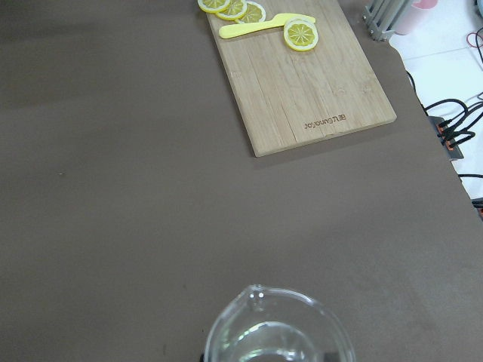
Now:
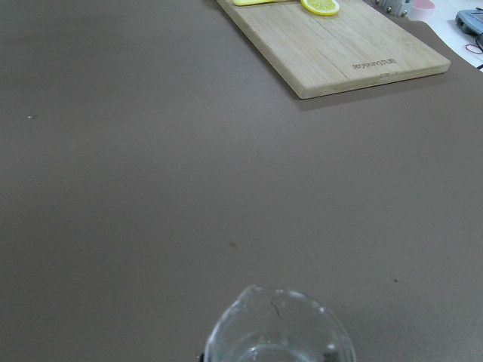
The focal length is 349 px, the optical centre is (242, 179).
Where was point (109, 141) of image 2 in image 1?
[114, 199]
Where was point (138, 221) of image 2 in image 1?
[131, 266]
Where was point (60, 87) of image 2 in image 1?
[78, 144]
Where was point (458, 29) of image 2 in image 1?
[471, 8]
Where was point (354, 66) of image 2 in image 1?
[306, 125]
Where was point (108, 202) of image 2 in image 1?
[114, 252]
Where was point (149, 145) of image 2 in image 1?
[140, 203]
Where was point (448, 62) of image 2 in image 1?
[395, 116]
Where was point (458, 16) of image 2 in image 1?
out of view
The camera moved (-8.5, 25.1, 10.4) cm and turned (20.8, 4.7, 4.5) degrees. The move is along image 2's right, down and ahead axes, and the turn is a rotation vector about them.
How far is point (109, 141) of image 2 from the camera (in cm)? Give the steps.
In image 1: (114, 199)
Lens distortion: small
With the camera's turn undone = (114, 199) rotated by (-20.8, -4.7, -4.5) degrees = (73, 352)
Disparity in y = 352 - 141 = 211 px
Pixels from centre = 352 - 179 = 173 px
Depth = (focal length * move down - pixels from centre * move ahead) / disparity = (349 * 25.1 - 173 * 10.4) / 211 = (8759.9 - 1799.2) / 211 = 6960.7 / 211 = 33.0 cm
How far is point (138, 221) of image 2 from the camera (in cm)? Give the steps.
In image 1: (131, 266)
Lens distortion: small
With the camera's turn undone = (131, 266) rotated by (-20.8, -4.7, -4.5) degrees = (88, 440)
Disparity in y = 440 - 221 = 219 px
Pixels from centre = 440 - 179 = 261 px
Depth = (focal length * move down - pixels from centre * move ahead) / disparity = (349 * 25.1 - 261 * 10.4) / 219 = (8759.9 - 2714.4) / 219 = 6045.5 / 219 = 27.6 cm
